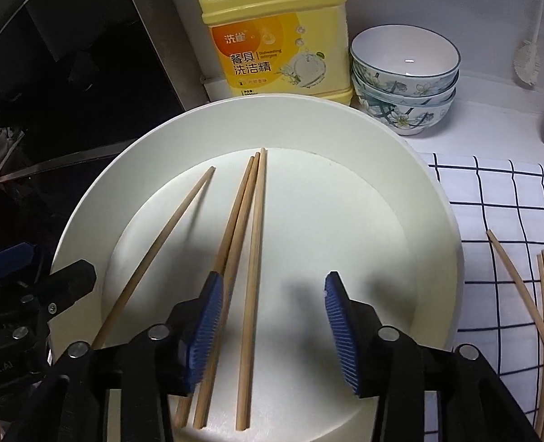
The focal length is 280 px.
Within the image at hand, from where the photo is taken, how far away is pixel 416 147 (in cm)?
26.9

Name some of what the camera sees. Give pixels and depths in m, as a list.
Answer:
- plate (421, 198): 0.161 m

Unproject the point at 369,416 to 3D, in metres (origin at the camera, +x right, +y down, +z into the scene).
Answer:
(0.054, 0.109, 0.119)

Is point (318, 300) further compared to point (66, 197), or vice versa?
point (66, 197)

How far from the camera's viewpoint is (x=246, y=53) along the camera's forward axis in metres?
0.24

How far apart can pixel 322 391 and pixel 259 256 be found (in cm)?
10.9

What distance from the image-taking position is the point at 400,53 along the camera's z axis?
0.24 metres

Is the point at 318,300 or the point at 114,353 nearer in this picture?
the point at 114,353

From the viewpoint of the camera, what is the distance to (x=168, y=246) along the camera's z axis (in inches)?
9.13

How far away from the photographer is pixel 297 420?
5.56 inches

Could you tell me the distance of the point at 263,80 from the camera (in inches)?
10.28

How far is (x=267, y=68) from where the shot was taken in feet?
0.82

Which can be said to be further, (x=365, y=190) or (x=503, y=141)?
(x=503, y=141)

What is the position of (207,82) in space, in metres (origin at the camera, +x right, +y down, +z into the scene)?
(-0.095, -0.202, 0.362)

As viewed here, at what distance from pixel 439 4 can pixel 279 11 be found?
0.20 m

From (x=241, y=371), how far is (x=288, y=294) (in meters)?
0.06

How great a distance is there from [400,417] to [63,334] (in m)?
0.22

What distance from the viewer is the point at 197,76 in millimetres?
345
